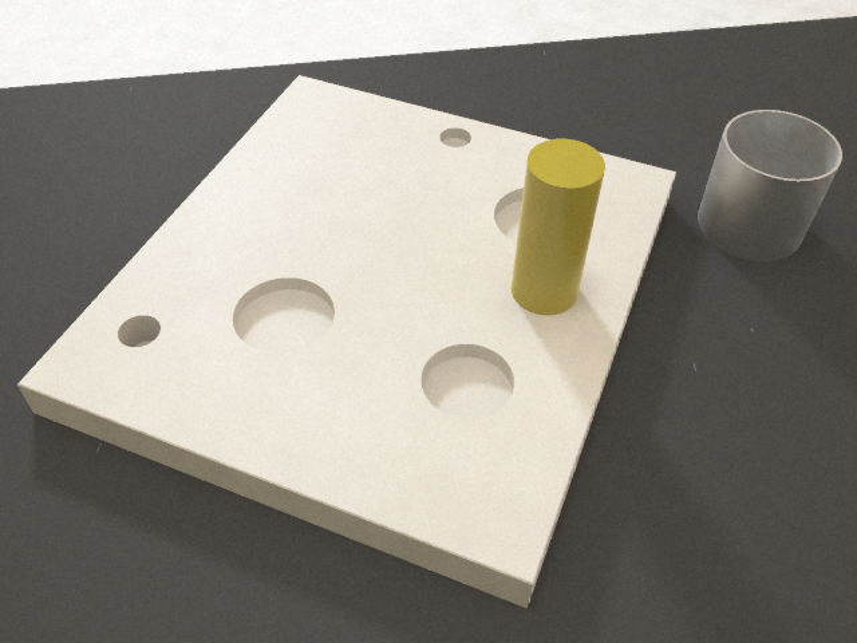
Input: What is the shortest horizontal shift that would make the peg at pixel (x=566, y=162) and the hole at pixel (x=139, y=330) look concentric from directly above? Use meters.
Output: Approx. 0.158 m
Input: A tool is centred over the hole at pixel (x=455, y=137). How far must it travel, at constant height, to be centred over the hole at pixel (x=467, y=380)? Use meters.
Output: Approx. 0.144 m
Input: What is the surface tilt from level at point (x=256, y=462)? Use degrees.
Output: Approx. 0°
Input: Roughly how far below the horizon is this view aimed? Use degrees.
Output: Approx. 49°
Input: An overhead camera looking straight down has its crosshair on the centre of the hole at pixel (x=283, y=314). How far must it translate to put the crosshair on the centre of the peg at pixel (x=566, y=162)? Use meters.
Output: Approx. 0.104 m
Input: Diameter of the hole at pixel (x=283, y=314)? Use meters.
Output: Approx. 0.039 m
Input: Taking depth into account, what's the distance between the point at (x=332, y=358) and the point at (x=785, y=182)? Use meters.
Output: Approx. 0.196 m
